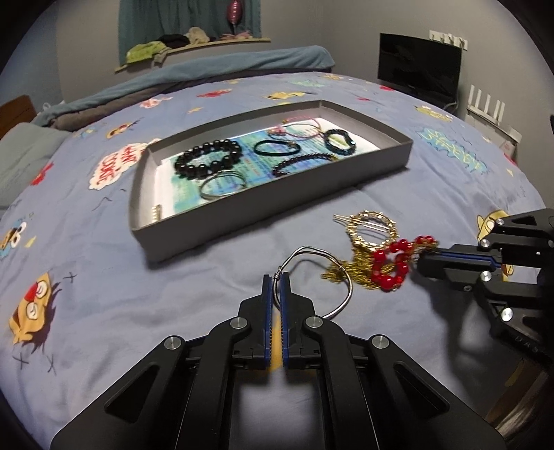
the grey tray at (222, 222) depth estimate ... 150 mm
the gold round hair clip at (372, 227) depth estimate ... 153 mm
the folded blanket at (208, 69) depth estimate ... 831 mm
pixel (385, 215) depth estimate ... 163 mm
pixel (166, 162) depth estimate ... 259 mm
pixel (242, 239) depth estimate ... 157 mm
